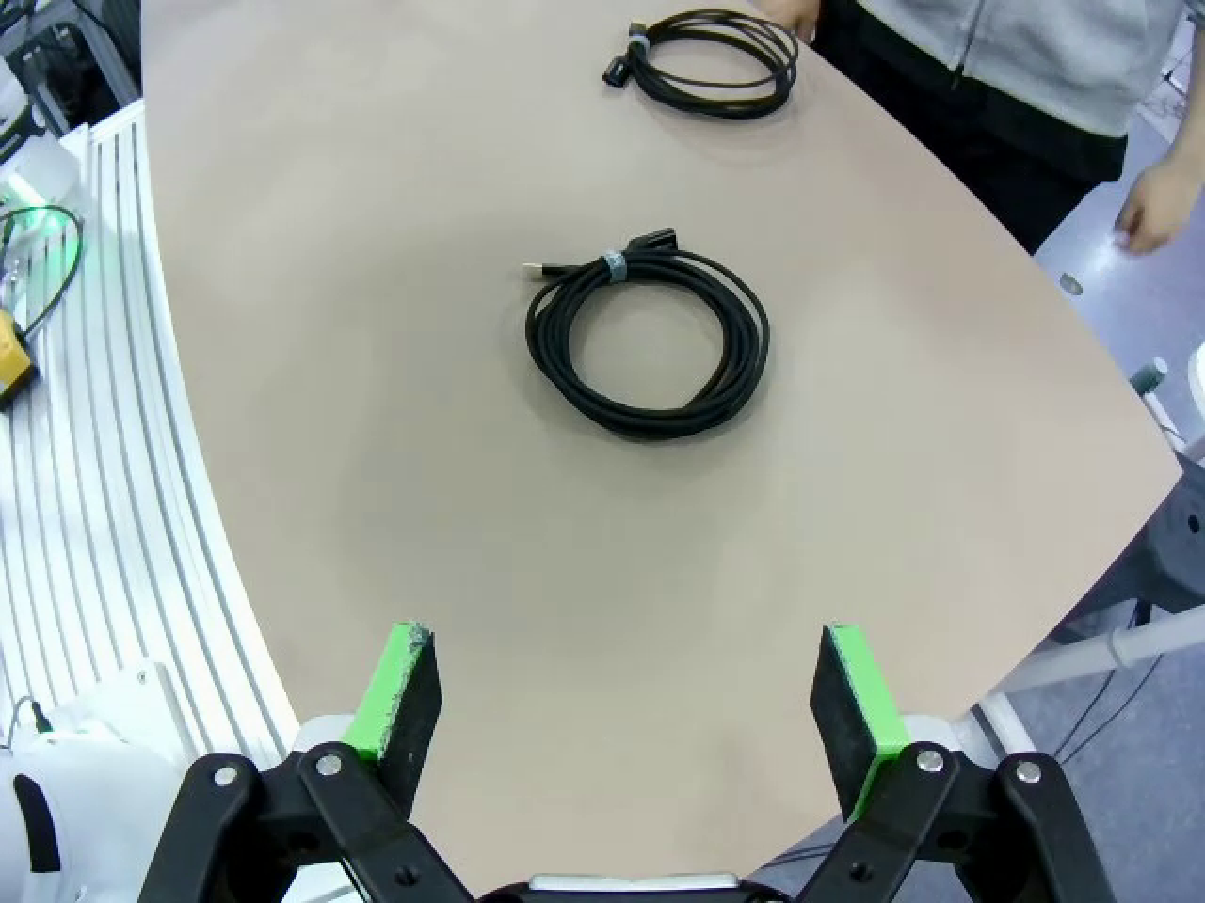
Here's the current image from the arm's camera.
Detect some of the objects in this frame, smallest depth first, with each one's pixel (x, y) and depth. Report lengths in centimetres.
coiled black cable: [658, 256], 41.5 cm
coiled black cable: [772, 44], 52.7 cm

